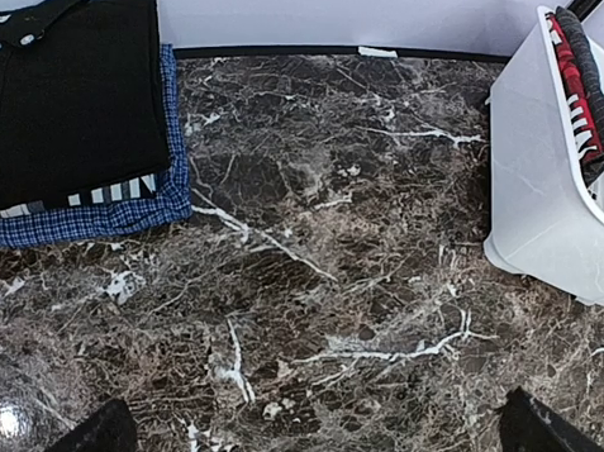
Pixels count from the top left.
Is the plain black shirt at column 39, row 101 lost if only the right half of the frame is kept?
yes
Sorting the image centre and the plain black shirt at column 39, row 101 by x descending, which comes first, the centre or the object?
the centre
